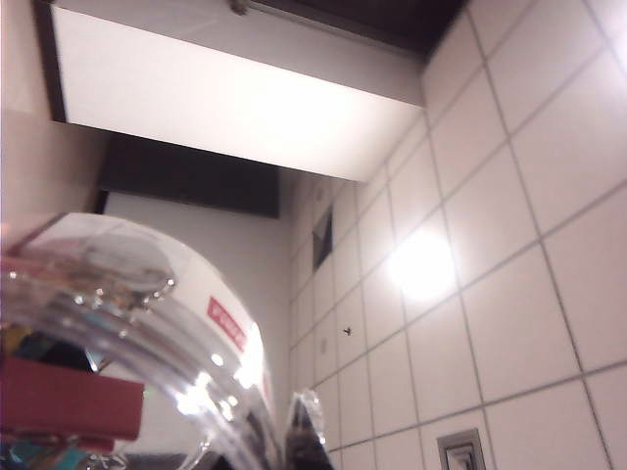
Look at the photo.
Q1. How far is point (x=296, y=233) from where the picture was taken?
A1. 214.3 inches.

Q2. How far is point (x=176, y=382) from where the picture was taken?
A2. 3.2 inches.

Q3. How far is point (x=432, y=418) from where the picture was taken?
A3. 98.0 inches.

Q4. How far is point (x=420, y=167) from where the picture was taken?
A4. 117.8 inches.

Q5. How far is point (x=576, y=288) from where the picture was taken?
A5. 69.7 inches.

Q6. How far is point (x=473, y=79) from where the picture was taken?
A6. 102.4 inches.

